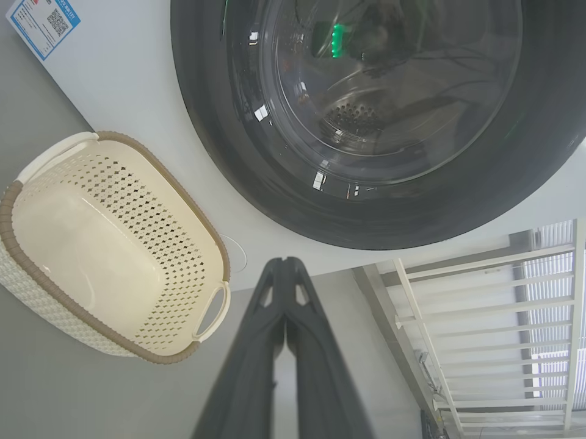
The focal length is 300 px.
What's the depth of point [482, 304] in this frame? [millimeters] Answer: 1521 mm
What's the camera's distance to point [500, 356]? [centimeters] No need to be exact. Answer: 172 cm
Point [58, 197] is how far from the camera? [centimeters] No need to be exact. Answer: 42 cm
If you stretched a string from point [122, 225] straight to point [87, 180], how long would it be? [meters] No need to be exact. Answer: 0.10 m
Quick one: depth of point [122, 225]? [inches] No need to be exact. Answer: 20 in
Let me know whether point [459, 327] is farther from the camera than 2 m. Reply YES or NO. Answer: NO
